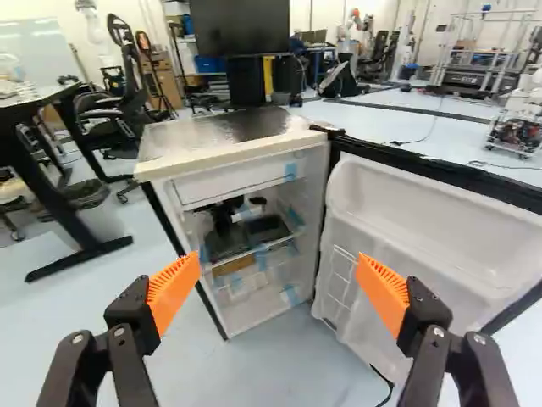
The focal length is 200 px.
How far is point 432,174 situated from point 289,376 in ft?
2.682

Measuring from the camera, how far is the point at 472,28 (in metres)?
4.511

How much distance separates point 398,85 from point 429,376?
7.864 meters

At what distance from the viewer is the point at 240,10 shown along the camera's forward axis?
2.615 meters

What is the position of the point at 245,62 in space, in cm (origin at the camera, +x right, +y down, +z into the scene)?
(-58.9, -256.0, 339.3)

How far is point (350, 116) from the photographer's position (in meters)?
3.715

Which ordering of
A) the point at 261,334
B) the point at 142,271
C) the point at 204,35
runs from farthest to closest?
the point at 204,35 → the point at 142,271 → the point at 261,334

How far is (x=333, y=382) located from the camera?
726 mm

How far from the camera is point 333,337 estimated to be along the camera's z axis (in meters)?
0.842

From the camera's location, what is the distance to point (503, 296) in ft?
1.100

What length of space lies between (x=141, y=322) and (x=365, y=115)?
4.393 m

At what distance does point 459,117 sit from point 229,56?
3.961m

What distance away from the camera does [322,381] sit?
731 mm

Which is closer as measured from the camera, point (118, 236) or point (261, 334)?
point (261, 334)

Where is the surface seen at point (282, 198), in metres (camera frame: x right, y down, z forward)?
(0.012, -0.062, 0.891)

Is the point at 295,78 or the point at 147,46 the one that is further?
the point at 295,78

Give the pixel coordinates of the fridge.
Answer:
(246, 161)

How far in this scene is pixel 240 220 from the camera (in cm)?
86.2
